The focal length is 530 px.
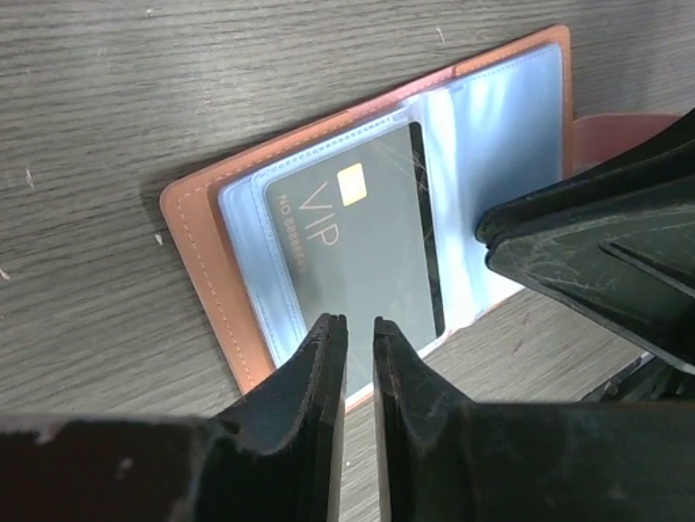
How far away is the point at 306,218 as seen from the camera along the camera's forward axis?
5.91 inches

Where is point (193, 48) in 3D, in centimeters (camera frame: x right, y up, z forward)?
(-3.6, 5.0, 12.7)

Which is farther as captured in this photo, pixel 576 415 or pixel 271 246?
pixel 271 246

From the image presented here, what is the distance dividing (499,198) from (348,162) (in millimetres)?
74

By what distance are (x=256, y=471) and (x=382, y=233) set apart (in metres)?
0.130

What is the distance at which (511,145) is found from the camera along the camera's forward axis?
193 mm

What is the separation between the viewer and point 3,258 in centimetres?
12.0

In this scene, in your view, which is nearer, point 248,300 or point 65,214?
point 65,214

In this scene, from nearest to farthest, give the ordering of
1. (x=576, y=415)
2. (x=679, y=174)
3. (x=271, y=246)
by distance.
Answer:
(x=576, y=415), (x=271, y=246), (x=679, y=174)

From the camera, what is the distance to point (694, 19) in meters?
0.241

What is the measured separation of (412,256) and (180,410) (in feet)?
0.286

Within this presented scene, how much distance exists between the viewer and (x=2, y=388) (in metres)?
0.130

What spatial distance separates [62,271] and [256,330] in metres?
0.053

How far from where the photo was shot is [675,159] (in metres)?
0.169

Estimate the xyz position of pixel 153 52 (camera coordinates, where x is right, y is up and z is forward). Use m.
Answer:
(-0.044, 0.048, 0.123)

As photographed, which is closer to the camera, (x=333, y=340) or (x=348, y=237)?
(x=333, y=340)

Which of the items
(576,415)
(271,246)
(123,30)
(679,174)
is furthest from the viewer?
(679,174)

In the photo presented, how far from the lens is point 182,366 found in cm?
15.5

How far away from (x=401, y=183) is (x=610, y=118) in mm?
107

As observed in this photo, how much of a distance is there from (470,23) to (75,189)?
0.127 metres

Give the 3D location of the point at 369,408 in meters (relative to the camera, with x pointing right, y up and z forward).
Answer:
(0.009, -0.058, 0.208)

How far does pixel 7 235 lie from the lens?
11.9 centimetres

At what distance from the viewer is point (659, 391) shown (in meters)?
0.360
